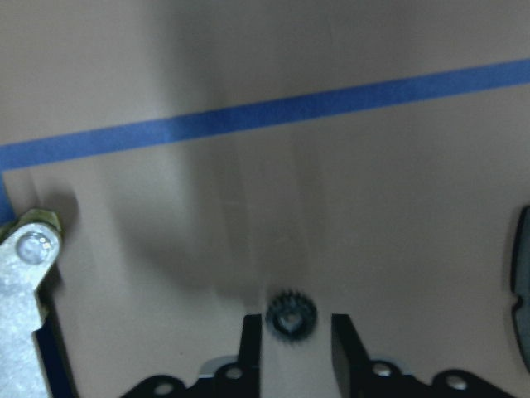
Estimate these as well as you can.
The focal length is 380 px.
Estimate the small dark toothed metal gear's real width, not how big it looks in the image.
Best guess: 0.9 inches.
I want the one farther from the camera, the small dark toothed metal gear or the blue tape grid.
The small dark toothed metal gear lies farther out.
